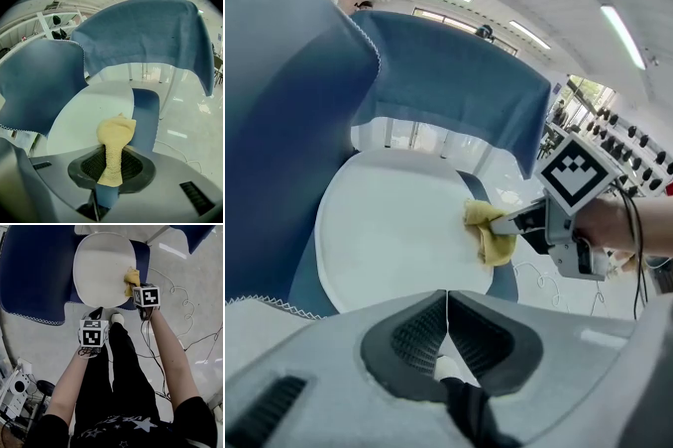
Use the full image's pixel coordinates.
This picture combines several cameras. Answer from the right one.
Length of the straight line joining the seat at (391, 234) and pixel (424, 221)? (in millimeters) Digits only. 62
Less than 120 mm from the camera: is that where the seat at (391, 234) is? no
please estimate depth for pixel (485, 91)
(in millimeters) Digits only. 345
